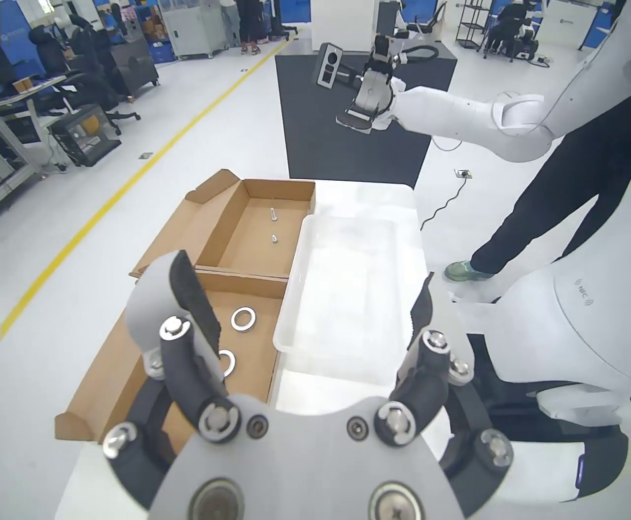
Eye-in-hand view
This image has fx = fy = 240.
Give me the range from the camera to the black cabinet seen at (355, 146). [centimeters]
121
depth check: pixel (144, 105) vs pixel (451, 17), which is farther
pixel (451, 17)
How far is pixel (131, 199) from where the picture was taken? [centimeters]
189
